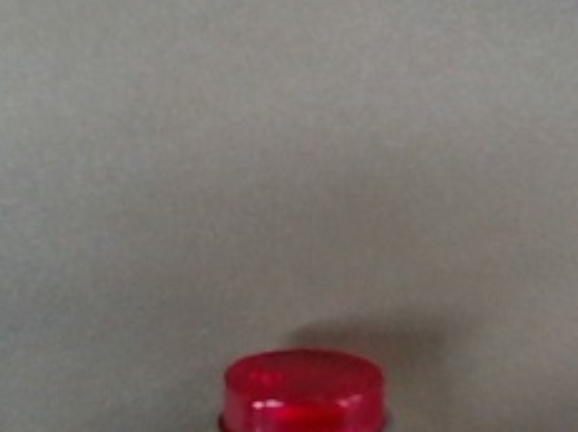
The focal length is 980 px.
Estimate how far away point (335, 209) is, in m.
0.148
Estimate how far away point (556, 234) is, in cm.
14.8
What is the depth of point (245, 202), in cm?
14.7
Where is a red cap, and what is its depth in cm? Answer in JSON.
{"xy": [297, 400], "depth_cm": 13.2}
